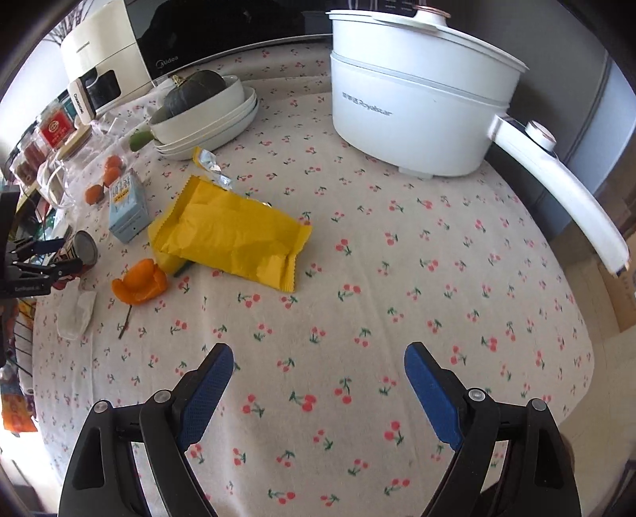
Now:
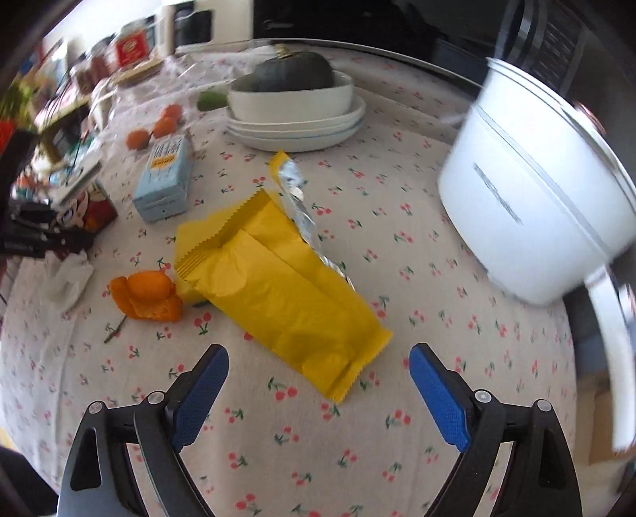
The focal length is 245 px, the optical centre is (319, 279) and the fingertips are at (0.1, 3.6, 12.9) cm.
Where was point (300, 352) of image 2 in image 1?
[250, 263]
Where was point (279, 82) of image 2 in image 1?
[183, 105]
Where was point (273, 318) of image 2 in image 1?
[221, 244]
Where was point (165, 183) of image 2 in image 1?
[129, 206]
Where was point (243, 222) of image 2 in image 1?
[187, 200]
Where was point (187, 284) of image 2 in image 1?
[163, 254]
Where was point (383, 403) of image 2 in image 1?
[330, 282]
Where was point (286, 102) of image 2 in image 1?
[194, 115]
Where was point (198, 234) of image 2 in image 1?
[161, 220]
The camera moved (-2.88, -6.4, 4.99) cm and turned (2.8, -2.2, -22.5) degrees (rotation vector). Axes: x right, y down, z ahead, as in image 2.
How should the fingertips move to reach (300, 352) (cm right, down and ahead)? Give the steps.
In image 1: (250, 263)
Lens distortion: small
Without the rotation = (250, 263) rotated by (-2.8, 2.2, 22.5) degrees = (269, 252)
Shift in y = 252 - 352 = -100 px
Pixels from centre = 252 - 279 = -27 px
Depth = (focal length * move down - pixels from centre * move ahead) / shift = (245 * (-6.4) - (-27) * 4.99) / (-100) = (-1568 - (-134.73)) / (-100) = -1433.27 / (-100) = 14.3 cm
Right of the camera = (x - centre x) * depth / focal length = (300 - 319) * 14.3 / 245 = -1.1 cm
Down from the camera = (y - centre y) * depth / focal length = (352 - 279) * 14.3 / 245 = 4.3 cm
Offset = (right, down, depth) - fingertips = (-1.1, 4.3, 14.3) - (0.1, 3.6, 12.9) = (-1.2, 0.7, 1.4) cm
Is that point where the fingertips would close? maybe
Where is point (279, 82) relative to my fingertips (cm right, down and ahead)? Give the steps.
In image 1: (183, 105)
Lens distortion: too large to triangulate
Depth ≈ 19.4 cm
Right of the camera ≈ -4.3 cm
Down from the camera ≈ -20.8 cm
Offset = (right, down, depth) - fingertips = (-4.3, -20.8, 19.4) - (0.1, 3.6, 12.9) = (-4.4, -24.4, 6.5) cm
Is that point where the fingertips would close? no
